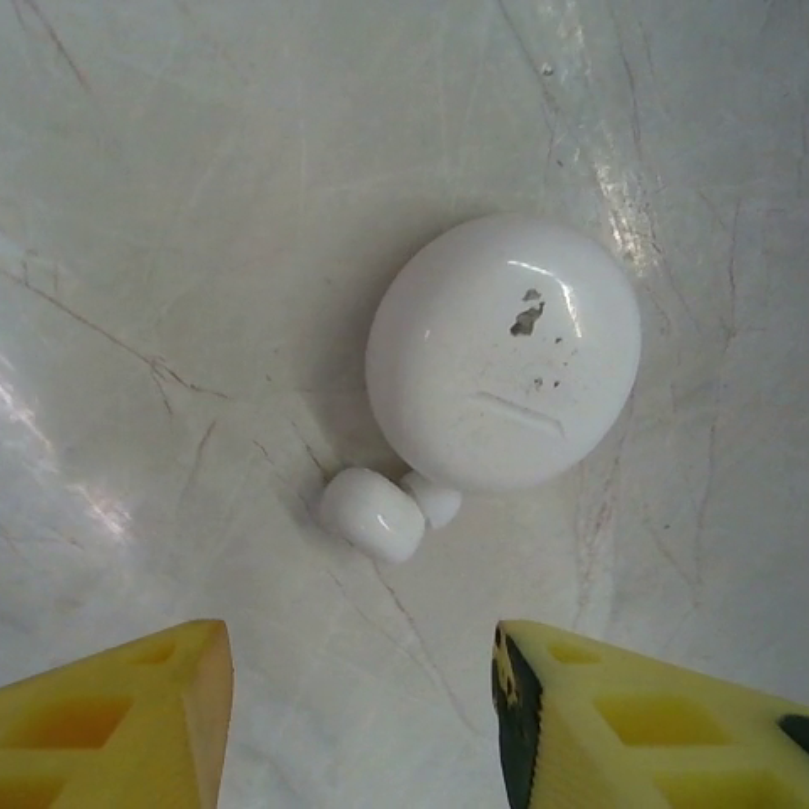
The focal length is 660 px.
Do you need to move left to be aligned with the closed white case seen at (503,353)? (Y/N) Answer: N
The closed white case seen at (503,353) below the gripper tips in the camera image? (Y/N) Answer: N
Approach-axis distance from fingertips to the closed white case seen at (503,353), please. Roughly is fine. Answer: 3 centimetres
